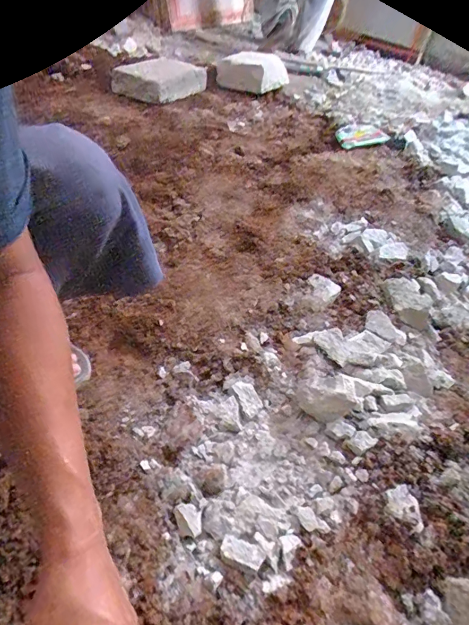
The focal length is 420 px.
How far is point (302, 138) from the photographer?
1457 millimetres

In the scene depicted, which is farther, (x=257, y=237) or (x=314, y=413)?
(x=257, y=237)

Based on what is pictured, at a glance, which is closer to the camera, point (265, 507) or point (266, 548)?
point (266, 548)

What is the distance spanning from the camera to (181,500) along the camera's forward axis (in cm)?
53.3

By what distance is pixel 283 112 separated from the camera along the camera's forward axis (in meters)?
1.599

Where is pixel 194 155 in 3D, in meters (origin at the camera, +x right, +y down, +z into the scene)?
(-0.111, -0.432, 1.161)

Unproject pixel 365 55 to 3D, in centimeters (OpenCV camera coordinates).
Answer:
(70.6, -138.4, 227.2)

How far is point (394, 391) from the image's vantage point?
2.225 ft

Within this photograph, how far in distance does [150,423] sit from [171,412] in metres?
0.033

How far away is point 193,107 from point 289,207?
0.596 meters

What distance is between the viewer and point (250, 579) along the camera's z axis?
47.4 centimetres

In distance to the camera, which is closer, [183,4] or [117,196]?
[117,196]

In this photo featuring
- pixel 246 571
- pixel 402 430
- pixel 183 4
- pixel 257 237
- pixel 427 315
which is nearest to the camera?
pixel 246 571

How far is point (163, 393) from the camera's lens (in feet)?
2.136

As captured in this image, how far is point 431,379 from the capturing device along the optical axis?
2.340 ft

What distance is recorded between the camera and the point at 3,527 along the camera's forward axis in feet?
1.490

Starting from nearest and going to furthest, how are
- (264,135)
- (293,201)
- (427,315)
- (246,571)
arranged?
(246,571)
(427,315)
(293,201)
(264,135)

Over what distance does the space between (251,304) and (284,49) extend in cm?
202.8

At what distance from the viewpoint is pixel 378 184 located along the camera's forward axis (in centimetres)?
126.3

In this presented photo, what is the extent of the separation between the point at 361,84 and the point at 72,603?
2285mm

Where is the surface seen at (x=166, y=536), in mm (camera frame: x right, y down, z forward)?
(-81, 267, 503)

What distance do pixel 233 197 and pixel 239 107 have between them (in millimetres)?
617

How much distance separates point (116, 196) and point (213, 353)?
0.380 meters
